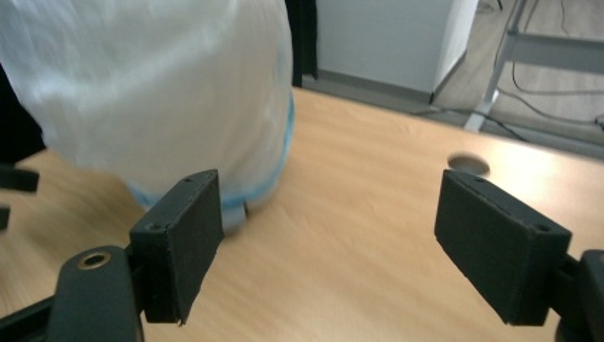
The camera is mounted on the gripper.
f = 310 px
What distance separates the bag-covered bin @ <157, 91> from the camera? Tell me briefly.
193mm from the camera.
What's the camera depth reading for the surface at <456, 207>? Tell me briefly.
Depth: 89mm.
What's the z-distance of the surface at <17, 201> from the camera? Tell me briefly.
About 383mm from the camera.
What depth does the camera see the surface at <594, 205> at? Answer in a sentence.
The surface at <594, 205> sits about 332mm away.
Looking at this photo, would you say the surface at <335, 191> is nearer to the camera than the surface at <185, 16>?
no
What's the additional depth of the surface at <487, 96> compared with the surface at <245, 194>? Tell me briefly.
1362mm farther.
